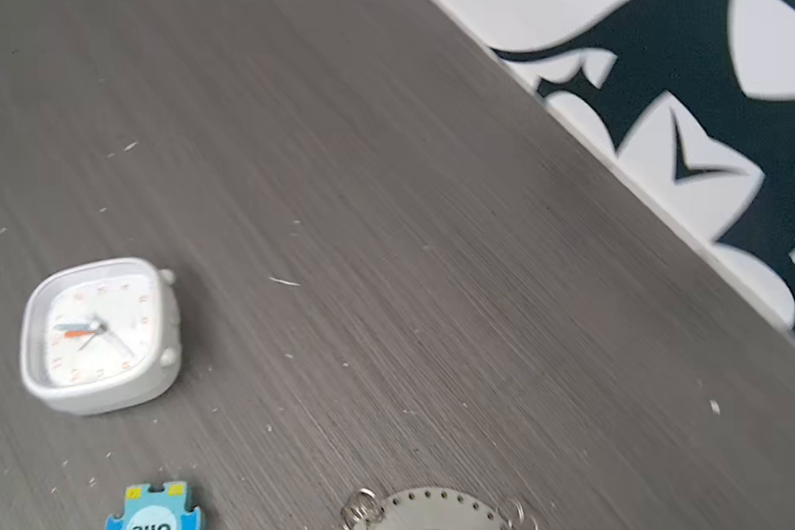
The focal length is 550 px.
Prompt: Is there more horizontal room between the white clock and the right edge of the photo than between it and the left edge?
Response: yes

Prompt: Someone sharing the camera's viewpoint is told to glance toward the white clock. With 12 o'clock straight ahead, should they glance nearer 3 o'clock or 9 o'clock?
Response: 9 o'clock

